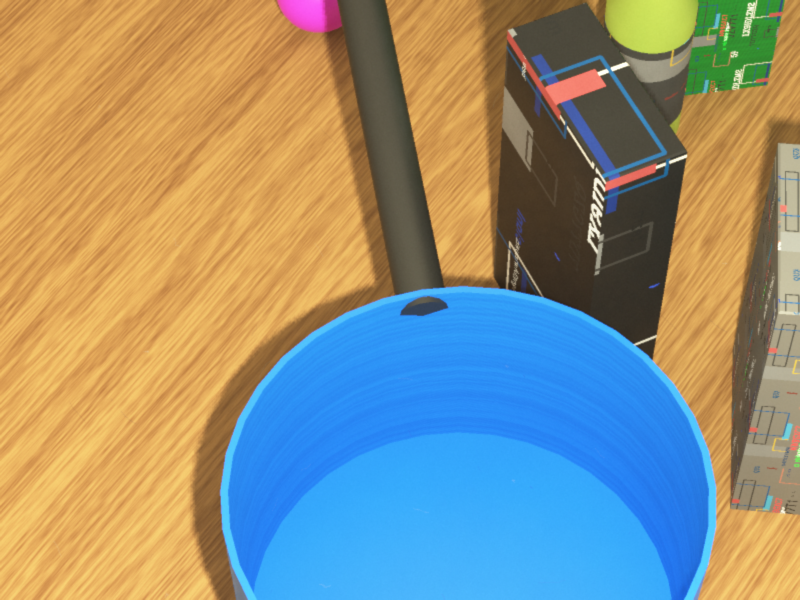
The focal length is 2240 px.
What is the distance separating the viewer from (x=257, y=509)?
38.58 inches

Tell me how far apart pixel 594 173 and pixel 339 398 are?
0.163 m

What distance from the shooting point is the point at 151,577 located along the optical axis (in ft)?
3.317

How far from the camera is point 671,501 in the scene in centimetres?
97.4

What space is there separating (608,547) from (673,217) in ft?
0.530

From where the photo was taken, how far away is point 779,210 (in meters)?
0.926

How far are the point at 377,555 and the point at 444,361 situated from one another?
0.094 metres

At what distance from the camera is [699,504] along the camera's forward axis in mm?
925

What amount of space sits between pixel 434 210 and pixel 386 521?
0.182 meters

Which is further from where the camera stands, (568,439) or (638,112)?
(568,439)

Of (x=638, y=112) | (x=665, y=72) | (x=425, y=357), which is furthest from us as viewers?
(x=665, y=72)

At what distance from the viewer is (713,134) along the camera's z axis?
115.5 cm

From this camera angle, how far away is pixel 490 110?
1.165m

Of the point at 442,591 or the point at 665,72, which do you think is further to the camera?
the point at 665,72

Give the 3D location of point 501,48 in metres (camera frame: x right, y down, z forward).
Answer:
(0.054, -0.133, 1.189)

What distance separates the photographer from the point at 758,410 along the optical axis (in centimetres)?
95.8

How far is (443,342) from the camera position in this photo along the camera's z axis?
989mm

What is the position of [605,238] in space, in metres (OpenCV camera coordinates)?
(0.086, -0.026, 0.941)

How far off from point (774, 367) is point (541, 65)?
0.522ft

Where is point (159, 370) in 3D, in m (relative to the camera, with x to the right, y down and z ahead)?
(-0.115, 0.034, 1.074)

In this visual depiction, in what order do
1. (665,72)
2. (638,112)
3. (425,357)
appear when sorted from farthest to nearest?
(665,72), (425,357), (638,112)

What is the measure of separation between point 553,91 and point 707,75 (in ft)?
0.807
